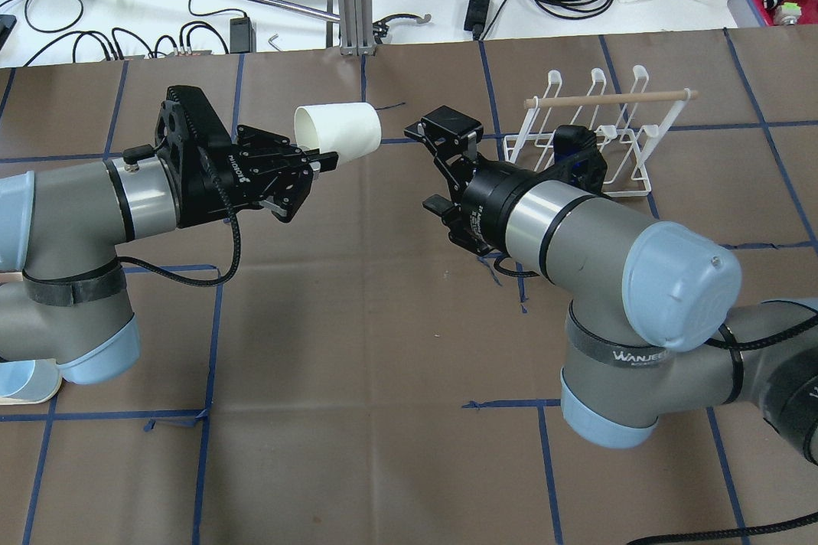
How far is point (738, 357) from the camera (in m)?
0.401
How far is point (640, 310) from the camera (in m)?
0.343
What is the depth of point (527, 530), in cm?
71.2
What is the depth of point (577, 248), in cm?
37.7
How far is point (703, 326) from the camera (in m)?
0.348
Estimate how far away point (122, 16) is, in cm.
128.1
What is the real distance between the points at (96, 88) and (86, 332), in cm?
79.8
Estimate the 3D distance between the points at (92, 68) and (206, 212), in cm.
80.6
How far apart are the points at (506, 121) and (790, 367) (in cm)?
69.8
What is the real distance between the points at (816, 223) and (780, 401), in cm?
68.2
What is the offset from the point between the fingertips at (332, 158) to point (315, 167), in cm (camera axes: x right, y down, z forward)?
-1.6, 1.7, -3.6
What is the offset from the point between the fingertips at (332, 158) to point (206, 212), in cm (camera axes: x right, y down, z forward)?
-11.4, 7.0, -9.2
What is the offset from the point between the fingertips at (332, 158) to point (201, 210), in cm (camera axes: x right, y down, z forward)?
-11.8, 6.8, -9.5
